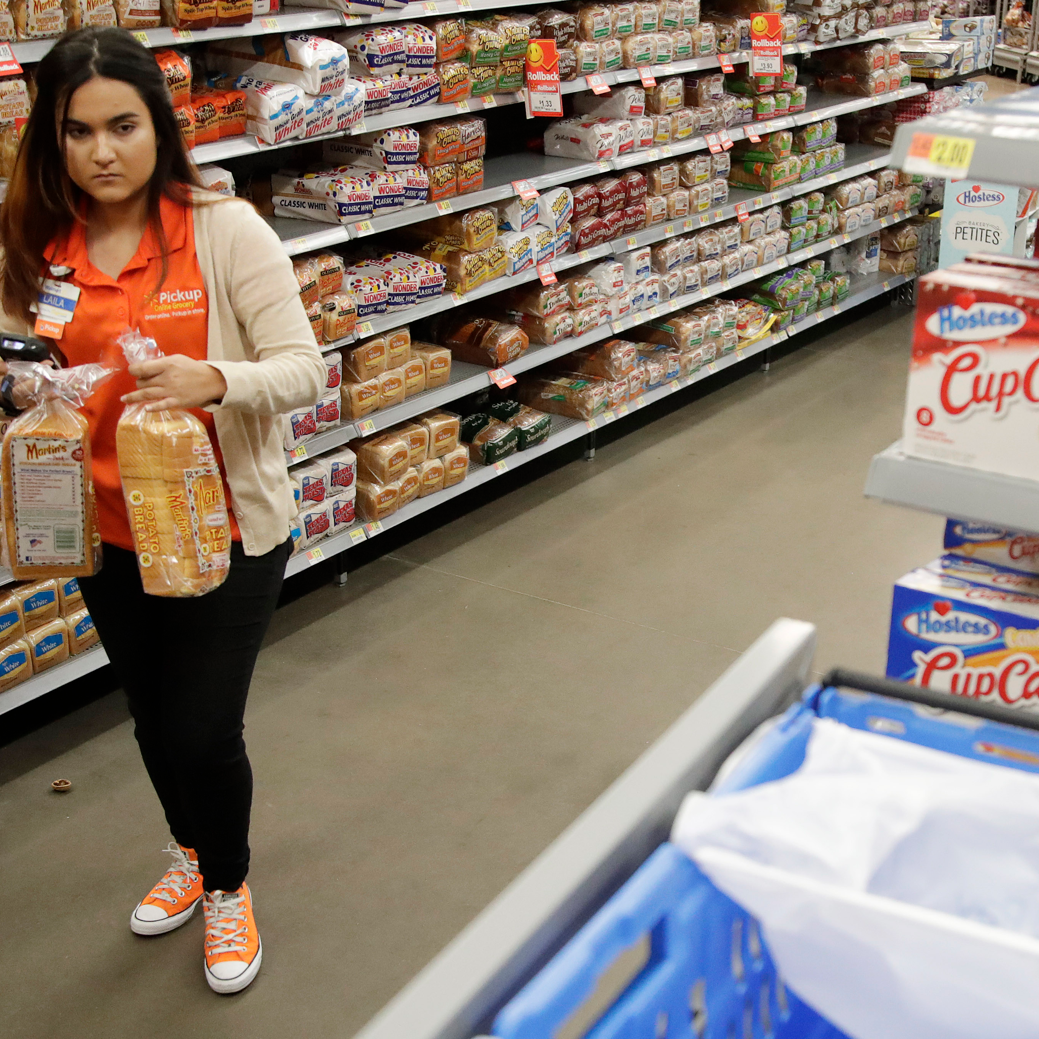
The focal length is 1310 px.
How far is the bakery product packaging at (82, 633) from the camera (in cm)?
344.5
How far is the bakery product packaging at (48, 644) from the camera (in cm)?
337.5
